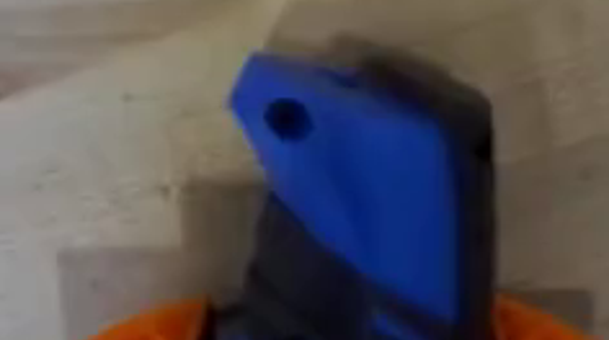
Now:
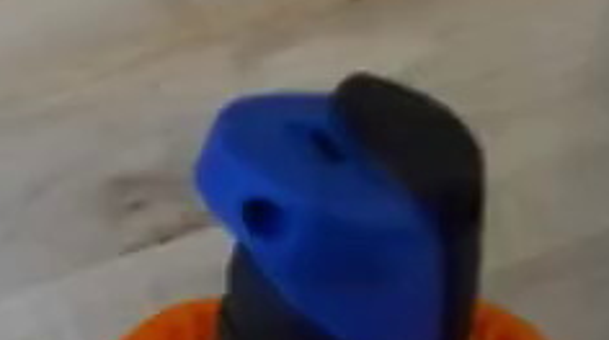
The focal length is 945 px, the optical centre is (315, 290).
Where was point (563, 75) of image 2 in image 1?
out of view
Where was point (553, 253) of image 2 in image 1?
out of view
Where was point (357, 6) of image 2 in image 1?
out of view
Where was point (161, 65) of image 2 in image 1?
out of view
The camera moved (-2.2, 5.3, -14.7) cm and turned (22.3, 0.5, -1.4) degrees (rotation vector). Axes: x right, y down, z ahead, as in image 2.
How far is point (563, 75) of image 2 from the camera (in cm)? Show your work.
Same point in image 1: out of view, so can't triangulate
Estimated depth ~ 31.6 cm
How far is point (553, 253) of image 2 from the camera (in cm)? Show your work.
Same point in image 1: out of view, so can't triangulate
Estimated depth ~ 32.1 cm
